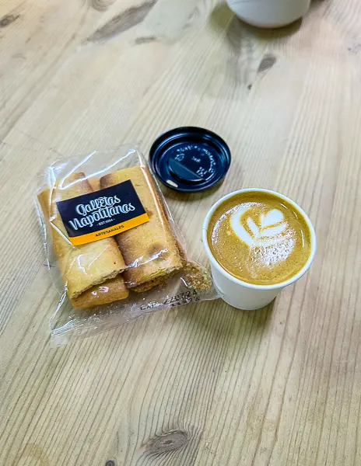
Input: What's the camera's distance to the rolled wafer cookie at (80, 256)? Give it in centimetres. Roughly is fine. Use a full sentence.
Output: Along the camera's viewing axis, the rolled wafer cookie at (80, 256) is 54 cm out.
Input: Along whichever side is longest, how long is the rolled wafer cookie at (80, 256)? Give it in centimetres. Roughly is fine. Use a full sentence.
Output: Measured end to end, the rolled wafer cookie at (80, 256) is approximately 10 cm.
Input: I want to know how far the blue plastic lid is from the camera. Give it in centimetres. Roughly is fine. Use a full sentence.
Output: The distance between the camera and the blue plastic lid comes out to 61 cm.
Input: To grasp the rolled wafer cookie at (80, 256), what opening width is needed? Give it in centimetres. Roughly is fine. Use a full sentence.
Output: Width-wise, the rolled wafer cookie at (80, 256) comes in at 5 cm.
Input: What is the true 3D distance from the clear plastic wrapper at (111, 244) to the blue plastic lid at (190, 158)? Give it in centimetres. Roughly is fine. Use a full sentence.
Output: As the crow flies, the clear plastic wrapper at (111, 244) to the blue plastic lid at (190, 158) is 13 cm.
